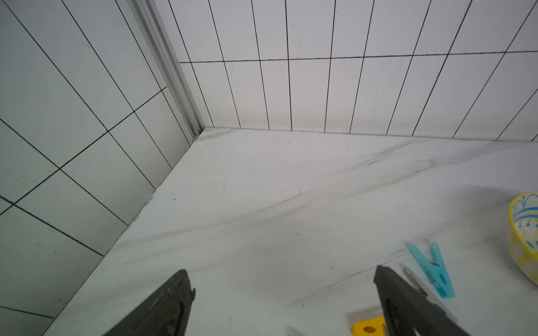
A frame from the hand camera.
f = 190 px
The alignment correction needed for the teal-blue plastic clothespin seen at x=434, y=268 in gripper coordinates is 17.7 centimetres to the right and 10.2 centimetres down.
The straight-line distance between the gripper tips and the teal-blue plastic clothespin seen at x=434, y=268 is 21.9 centimetres.
